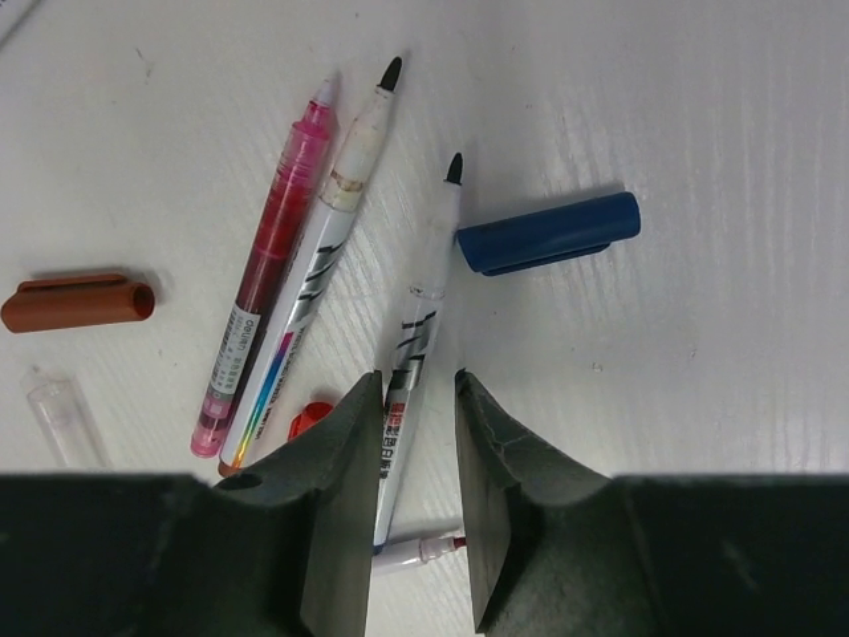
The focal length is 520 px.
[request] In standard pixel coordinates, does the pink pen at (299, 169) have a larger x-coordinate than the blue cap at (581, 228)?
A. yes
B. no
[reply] B
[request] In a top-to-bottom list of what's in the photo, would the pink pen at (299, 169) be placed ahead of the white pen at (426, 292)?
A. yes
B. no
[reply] A
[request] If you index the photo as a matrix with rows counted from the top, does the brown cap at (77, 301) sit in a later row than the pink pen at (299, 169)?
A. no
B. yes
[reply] B
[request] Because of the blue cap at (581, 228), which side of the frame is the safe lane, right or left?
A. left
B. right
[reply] A
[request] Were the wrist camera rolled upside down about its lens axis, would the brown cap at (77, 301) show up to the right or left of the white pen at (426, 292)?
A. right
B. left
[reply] A
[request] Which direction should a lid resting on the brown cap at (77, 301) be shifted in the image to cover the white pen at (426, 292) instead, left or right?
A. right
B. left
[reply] A
